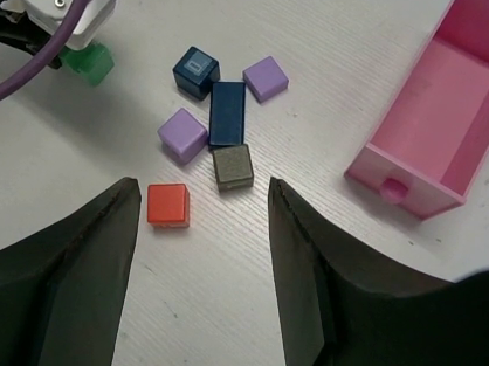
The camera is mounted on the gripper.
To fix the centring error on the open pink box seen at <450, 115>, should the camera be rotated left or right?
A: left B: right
B
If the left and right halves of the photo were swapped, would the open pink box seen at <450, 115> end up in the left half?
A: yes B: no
A
